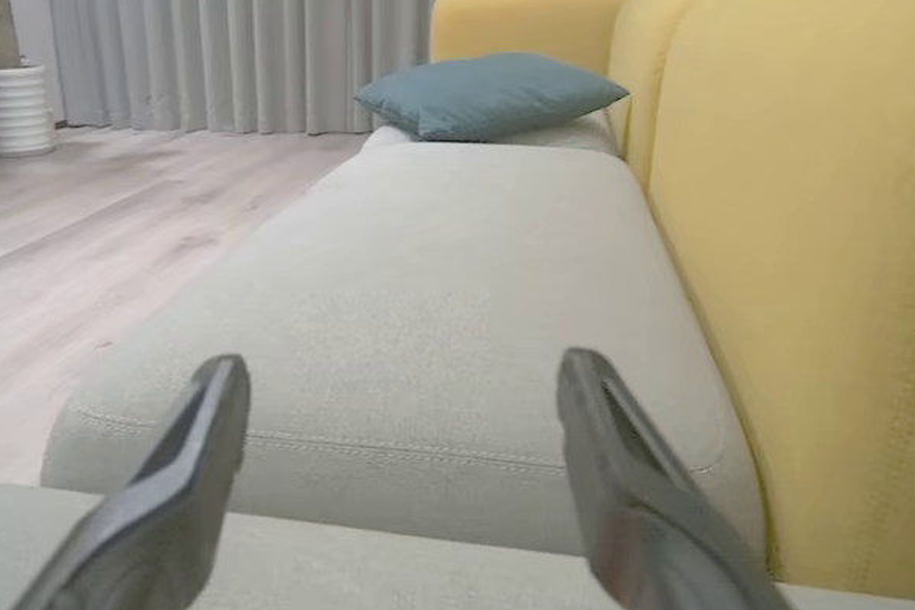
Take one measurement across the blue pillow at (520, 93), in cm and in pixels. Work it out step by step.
Physical span ≈ 50.5 cm
Edge pixels: (376, 113), (610, 81)
Span in pixels = sqrt((610 - 376)^2 + (113 - 81)^2) = 236 px
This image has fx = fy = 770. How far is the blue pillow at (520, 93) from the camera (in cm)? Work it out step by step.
Depth = focal length * physical span / span in pixels = 770 * 50.5 / 236 = 164.8 cm
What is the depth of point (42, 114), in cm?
323.5
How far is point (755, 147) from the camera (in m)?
0.709
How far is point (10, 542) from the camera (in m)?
0.395
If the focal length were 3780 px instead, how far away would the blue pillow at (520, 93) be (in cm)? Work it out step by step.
Depth = focal length * physical span / span in pixels = 3780 * 50.5 / 236 = 808.9 cm
